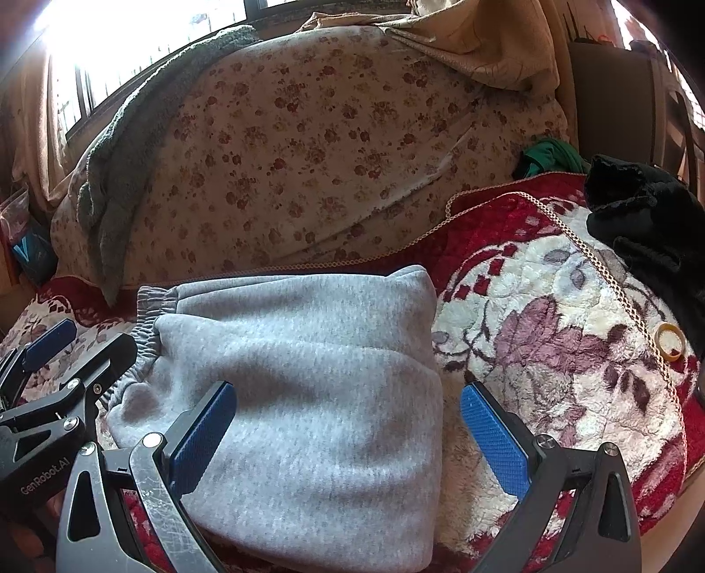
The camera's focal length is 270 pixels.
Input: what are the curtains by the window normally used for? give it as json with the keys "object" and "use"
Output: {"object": "curtains", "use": "covering a window to block light and give privacy"}
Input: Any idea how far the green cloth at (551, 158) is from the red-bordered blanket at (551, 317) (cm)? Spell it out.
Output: Thirty-eight centimetres.
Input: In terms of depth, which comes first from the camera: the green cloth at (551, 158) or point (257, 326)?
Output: Point (257, 326).
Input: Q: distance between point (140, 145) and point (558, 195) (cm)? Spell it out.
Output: Eighty-six centimetres.
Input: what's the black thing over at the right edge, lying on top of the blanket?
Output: a bunched-up piece of black fabric
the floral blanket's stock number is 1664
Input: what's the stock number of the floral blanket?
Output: 1664
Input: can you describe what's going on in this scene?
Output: a folded light grey garment is lying on a red and white floral blanket, with black gripper jaws with blue pads around it. behind it is a surface covered in beige floral fabric with a grey-green cloth draped over it, and bright light is coming in through a window. some dark clothing and a yellowish ring sit on the right side.
